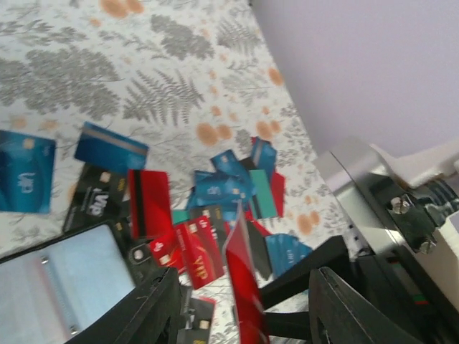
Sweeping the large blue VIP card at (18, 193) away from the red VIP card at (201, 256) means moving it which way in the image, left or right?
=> left
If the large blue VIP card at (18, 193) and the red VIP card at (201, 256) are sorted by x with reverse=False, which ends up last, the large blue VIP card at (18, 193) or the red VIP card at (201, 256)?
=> the red VIP card
